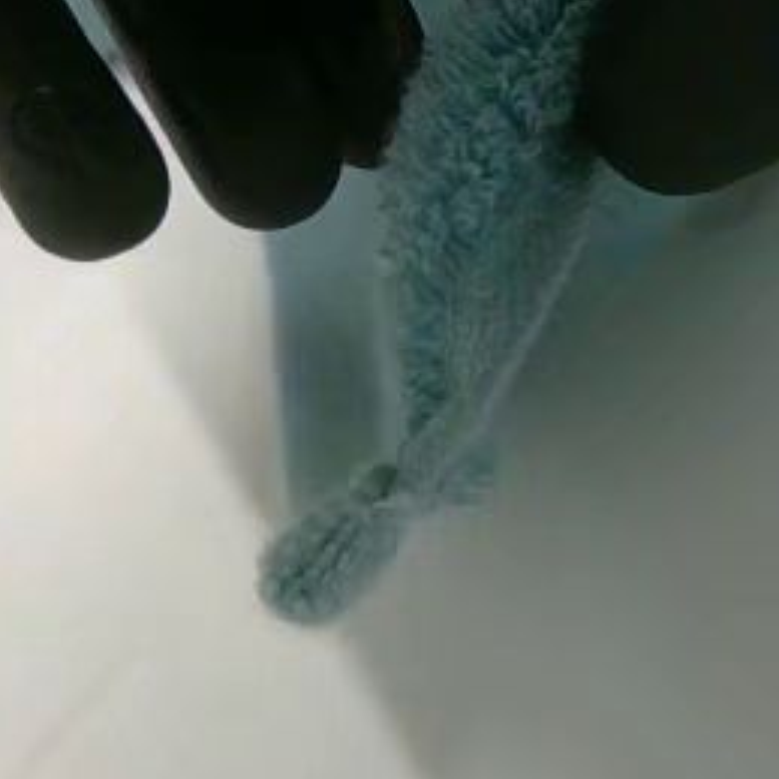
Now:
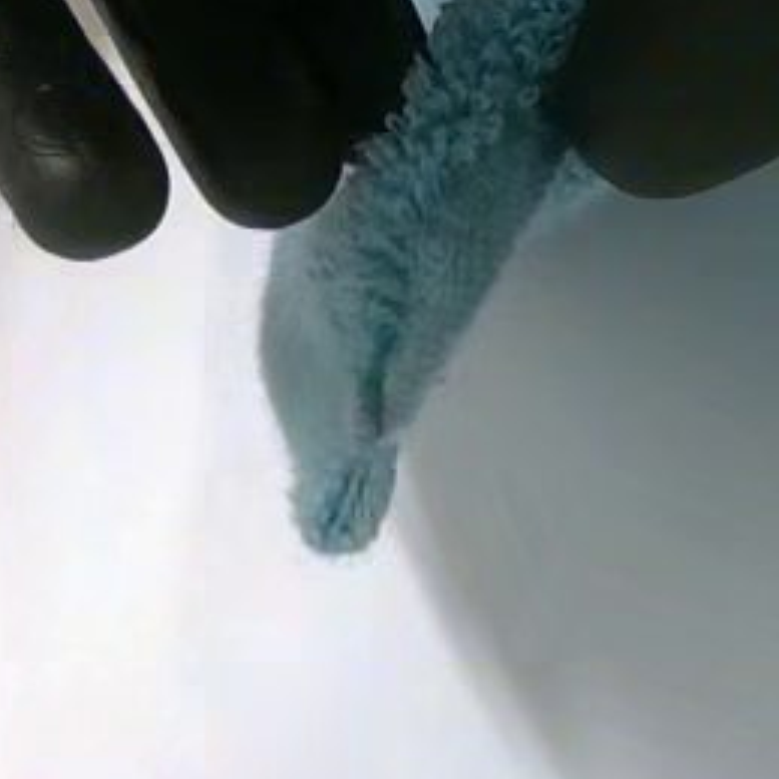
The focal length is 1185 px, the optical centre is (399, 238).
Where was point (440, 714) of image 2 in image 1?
[207, 421]
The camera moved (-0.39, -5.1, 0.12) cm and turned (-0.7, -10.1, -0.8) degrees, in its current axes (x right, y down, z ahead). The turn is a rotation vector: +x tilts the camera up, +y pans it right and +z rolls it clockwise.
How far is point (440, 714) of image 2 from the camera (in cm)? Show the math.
Match in image 1: (207, 421)
Lens distortion: small
Corrected for the turn = (207, 421) rotated by (0.7, 10.1, 0.8) degrees = (415, 403)
Shift in y = 403 - 714 = -311 px
Pixels from centre = 403 - 238 = 165 px
Depth = (focal length * move down - pixels from centre * move ahead) / shift = (1185 * (-5.1) - 165 * 0.12) / (-311) = (-6043.5 - 19.8) / (-311) = -6063.3 / (-311) = 19.5 cm
